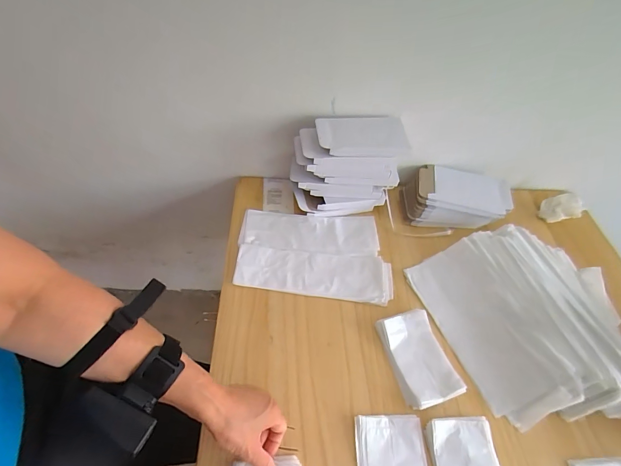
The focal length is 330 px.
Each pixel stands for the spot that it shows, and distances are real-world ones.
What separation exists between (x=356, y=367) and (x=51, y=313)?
367 mm

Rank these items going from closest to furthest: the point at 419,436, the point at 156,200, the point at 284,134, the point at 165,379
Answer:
the point at 165,379
the point at 419,436
the point at 284,134
the point at 156,200

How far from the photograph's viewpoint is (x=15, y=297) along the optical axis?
0.884ft

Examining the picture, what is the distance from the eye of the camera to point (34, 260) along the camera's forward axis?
0.279m

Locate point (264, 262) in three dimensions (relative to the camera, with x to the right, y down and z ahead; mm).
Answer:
(-78, 50, 564)

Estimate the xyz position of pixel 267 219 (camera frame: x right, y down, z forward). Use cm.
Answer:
(-8.0, -2.5, 61.8)

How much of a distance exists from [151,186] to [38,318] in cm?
47.2

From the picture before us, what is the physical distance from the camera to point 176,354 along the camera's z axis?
1.087ft

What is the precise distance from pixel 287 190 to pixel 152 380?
17.45 inches

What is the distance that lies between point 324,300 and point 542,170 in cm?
66.6

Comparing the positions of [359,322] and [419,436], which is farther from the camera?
[359,322]

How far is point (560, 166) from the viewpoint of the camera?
0.793 m

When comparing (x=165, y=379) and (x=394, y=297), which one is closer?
(x=165, y=379)

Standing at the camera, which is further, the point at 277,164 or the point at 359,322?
the point at 277,164

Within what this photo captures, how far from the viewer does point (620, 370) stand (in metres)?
0.430

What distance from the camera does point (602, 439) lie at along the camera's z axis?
0.444 m

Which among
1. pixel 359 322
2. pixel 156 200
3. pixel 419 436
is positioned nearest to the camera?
pixel 419 436

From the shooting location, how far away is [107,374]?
0.308 m

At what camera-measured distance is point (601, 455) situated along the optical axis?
435 millimetres

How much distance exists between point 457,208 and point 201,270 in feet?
2.244

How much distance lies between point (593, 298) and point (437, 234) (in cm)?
26.8

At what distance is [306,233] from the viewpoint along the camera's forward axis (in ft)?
2.000

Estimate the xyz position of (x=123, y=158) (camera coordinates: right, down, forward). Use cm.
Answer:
(-36.7, -14.6, 64.8)
